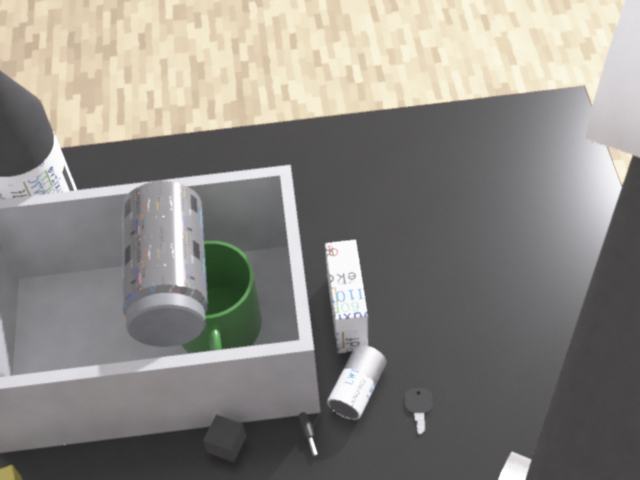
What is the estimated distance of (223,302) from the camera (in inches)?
39.40

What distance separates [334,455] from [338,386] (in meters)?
0.062

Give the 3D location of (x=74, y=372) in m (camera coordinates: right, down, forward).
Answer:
(-0.203, 0.110, 0.835)

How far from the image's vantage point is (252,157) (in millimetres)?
1116

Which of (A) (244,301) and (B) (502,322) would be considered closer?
(A) (244,301)

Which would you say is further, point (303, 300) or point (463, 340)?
point (463, 340)

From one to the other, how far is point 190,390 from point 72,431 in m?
0.125

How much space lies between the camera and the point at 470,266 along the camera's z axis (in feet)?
3.347

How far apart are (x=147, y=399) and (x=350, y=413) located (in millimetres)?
184

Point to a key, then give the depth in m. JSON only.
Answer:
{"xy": [419, 405], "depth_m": 0.931}

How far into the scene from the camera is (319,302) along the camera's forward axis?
39.52 inches

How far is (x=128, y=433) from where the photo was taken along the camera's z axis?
92.5cm

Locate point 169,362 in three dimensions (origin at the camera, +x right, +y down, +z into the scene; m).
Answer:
(-0.125, 0.102, 0.836)

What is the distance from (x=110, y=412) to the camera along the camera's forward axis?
2.909ft

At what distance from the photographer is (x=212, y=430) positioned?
2.954 feet

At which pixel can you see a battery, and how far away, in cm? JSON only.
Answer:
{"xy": [357, 382], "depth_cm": 91.5}

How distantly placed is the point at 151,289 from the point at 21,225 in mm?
199

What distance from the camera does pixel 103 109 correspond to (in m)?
2.400

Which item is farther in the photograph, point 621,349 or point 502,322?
point 502,322
